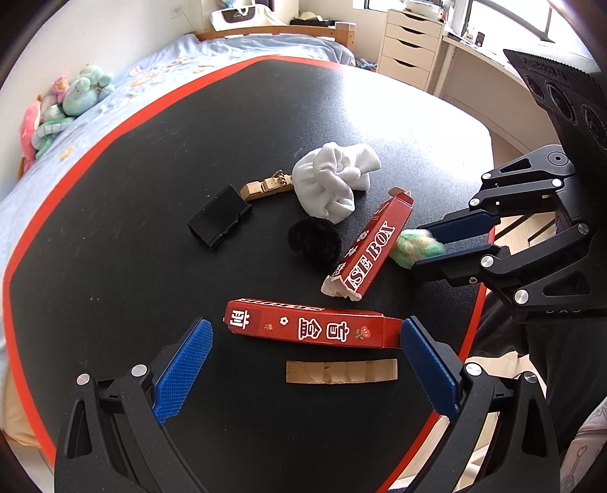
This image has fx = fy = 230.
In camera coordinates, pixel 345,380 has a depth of 0.105 m.
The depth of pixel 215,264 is 0.138 m.
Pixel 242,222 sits 0.153 m from the camera.
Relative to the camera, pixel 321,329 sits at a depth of 0.107 m.
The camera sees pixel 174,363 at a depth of 0.072 m.
